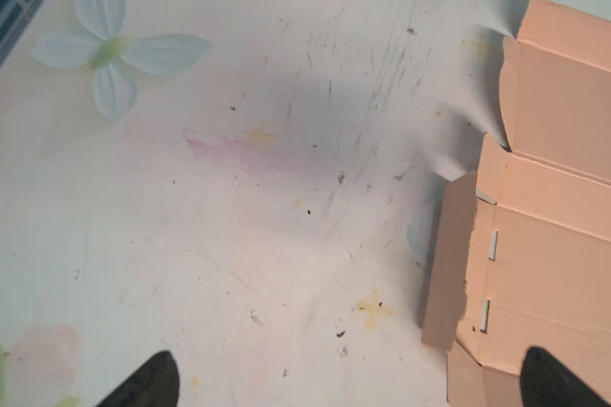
**Question:** Is the gap between the fingertips and the box at (572, 241) smaller than 5 in? Write 1 for yes and 0 for no.
**Answer:** 0

